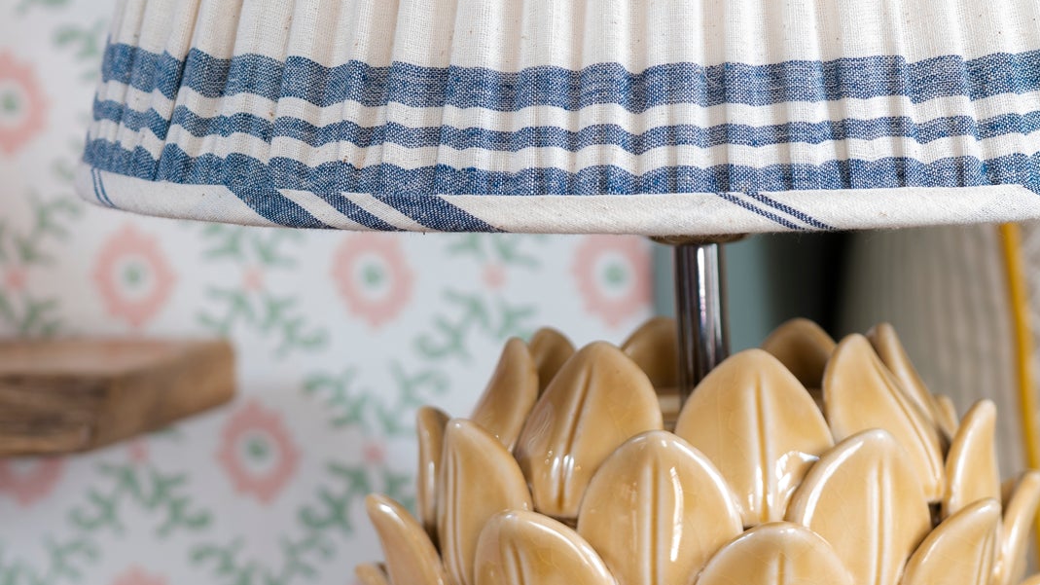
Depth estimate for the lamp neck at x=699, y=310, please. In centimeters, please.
That's 71.4 centimeters.
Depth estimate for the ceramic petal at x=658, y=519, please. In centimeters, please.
That's 61.2 centimeters.
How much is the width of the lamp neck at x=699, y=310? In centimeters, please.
1.7 centimeters wide.
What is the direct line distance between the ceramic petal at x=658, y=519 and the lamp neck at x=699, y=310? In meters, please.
Roughly 0.112 meters.
